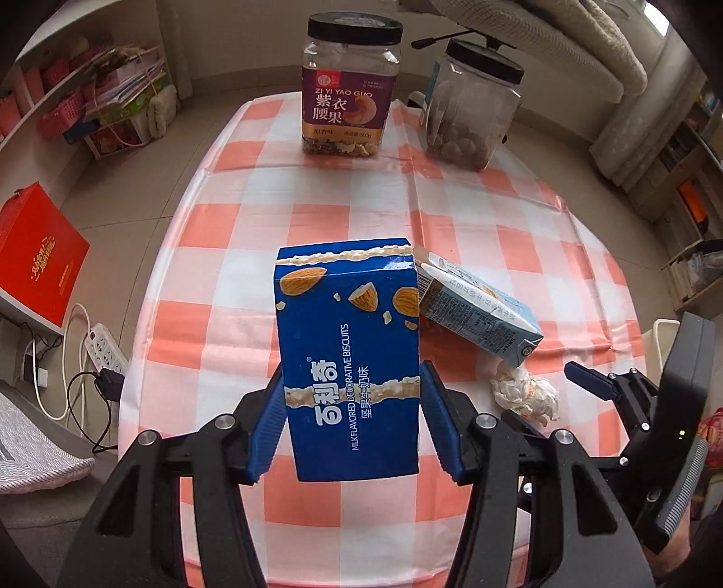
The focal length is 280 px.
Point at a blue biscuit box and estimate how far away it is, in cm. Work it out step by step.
Location: (347, 301)
Edges: (282, 366), (418, 355)
Size in the image = √((418 − 282)² + (366 − 355)²) = 136 px
Real size ≈ 5.3 cm
Depth = focal length × real size ÷ size in the image = 280 × 5.3 ÷ 136 = 10.9 cm
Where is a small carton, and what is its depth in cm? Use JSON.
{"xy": [455, 299], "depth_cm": 18.2}
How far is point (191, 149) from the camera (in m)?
0.689
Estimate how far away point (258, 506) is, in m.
0.155
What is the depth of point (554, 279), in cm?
26.4
